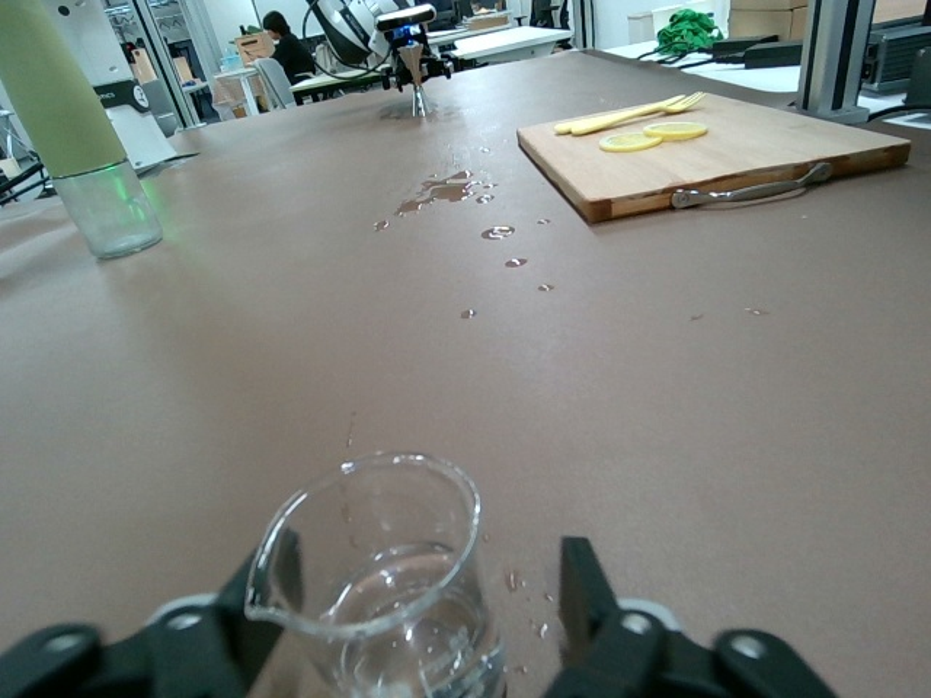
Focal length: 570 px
Prompt: How far must you still advance to be level with the wooden cutting board at (x=754, y=144)? Give it in mm. Just the number.
Response: 318

Prompt: Gripper needs to go left or right to reach the wooden cutting board at (x=754, y=144)?
Response: right

Prompt: up or down in the cam view to aim at the wooden cutting board at (x=754, y=144)
Response: up

